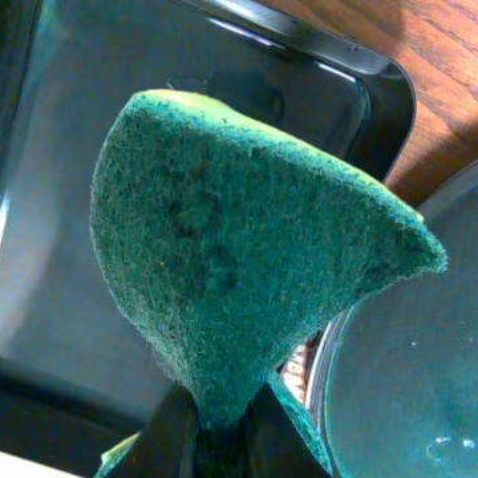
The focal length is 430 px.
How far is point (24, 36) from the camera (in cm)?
20.9
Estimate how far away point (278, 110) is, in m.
0.222
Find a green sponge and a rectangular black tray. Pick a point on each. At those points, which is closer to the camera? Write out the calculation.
Green sponge: at (230, 252), depth: about 7.2 cm
Rectangular black tray: at (4, 266), depth: about 25.4 cm
Depths: 7.2 < 25.4
Closer: green sponge
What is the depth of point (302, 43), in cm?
20.5
